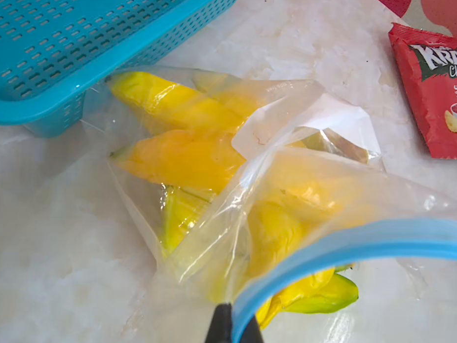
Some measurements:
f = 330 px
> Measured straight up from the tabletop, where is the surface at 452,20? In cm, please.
It's 1.6cm up.
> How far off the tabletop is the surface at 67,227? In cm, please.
Its height is 0.0cm.
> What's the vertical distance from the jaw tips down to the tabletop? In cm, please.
The tips are 19.3cm up.
